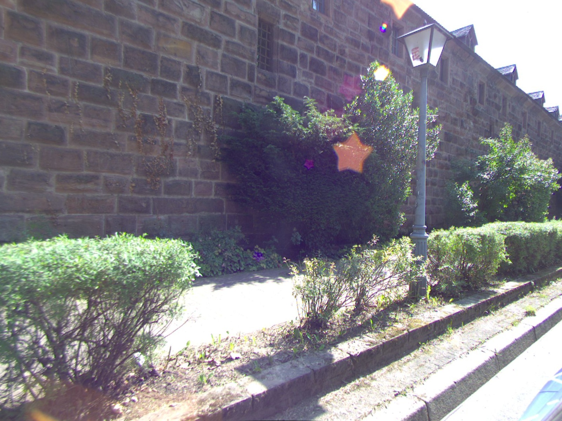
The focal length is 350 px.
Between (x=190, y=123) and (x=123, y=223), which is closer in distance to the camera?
(x=123, y=223)

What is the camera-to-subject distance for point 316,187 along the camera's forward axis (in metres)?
8.18

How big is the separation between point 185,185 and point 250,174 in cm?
150

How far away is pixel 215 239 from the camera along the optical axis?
682 cm

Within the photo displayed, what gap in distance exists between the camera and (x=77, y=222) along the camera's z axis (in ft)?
20.7

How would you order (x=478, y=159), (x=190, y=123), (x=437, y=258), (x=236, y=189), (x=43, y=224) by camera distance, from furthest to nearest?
(x=478, y=159)
(x=236, y=189)
(x=190, y=123)
(x=43, y=224)
(x=437, y=258)

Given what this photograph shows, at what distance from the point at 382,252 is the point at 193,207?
17.3ft

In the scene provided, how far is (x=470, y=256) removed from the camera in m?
4.70

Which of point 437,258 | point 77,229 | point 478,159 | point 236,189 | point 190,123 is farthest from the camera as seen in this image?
point 478,159

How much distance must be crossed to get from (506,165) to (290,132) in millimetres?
12143

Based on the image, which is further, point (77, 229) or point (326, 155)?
point (326, 155)

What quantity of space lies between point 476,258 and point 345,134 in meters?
4.36

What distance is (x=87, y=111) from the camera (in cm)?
633

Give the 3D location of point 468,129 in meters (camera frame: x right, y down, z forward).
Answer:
(9.49, -3.94, 17.54)

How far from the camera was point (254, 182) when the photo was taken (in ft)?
25.8

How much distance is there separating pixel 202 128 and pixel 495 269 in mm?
6603

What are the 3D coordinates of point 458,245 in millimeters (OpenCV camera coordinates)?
(2586, 492, 5071)

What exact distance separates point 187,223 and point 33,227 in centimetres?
279

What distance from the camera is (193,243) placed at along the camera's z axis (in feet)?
21.9

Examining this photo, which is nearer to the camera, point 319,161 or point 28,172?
point 28,172

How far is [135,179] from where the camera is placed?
695 cm

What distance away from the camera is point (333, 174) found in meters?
8.52

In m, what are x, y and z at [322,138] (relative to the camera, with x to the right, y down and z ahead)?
(0.92, -1.53, 7.63)
